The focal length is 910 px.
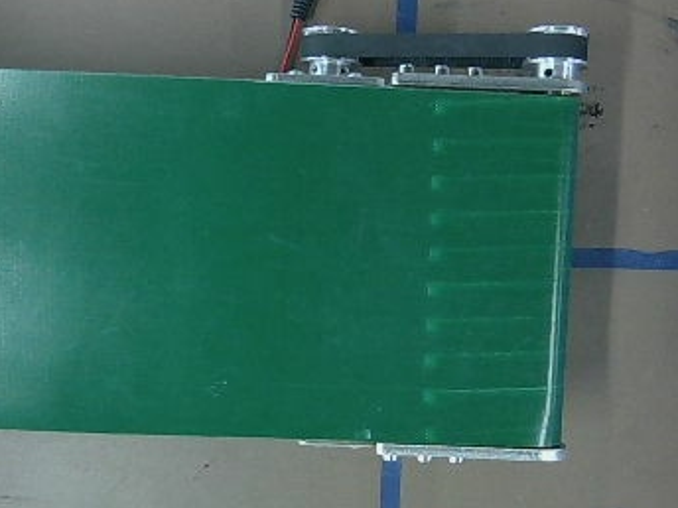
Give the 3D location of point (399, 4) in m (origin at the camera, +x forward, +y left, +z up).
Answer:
(0.443, -0.029, 0.120)

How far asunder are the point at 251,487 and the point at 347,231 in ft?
0.502

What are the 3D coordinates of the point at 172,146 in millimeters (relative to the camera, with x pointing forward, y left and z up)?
(380, 68, 44)

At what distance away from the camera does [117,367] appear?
1.263 feet

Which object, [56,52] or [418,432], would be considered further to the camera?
[56,52]

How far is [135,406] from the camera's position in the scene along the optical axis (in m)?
0.385

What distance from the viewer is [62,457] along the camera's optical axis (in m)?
0.454

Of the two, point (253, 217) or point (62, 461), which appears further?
point (62, 461)

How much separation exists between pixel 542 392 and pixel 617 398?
0.281 ft

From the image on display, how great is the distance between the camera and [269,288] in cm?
38.2

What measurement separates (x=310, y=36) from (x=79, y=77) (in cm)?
9.8

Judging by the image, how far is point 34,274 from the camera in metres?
0.384

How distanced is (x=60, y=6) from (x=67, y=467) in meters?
0.224

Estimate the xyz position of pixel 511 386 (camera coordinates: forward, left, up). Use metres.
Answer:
(0.382, -0.073, -0.056)

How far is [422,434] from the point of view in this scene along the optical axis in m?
0.382

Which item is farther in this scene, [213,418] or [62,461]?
[62,461]

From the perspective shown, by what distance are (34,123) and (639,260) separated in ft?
0.938

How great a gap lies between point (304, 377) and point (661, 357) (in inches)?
7.33

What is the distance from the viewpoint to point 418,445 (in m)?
0.383

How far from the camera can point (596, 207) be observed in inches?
17.49

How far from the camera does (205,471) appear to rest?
17.84 inches
